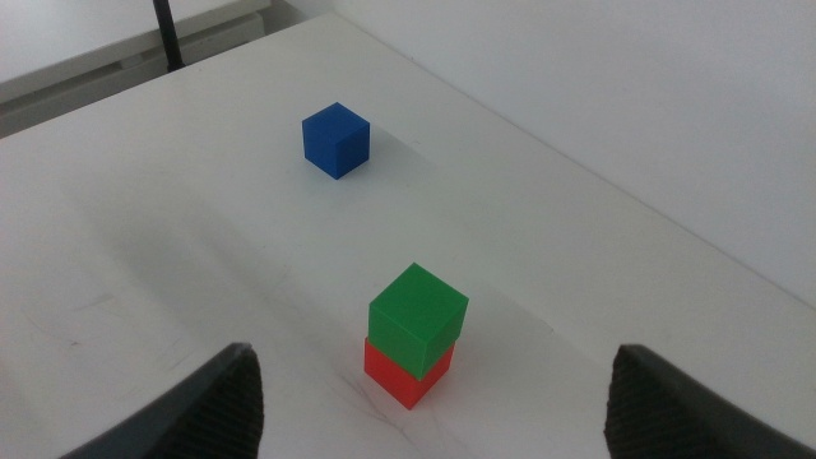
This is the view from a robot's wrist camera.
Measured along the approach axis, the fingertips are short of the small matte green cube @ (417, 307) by 0.24 m.
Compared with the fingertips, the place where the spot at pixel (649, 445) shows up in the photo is lower.
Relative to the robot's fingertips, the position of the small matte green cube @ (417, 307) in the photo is higher.
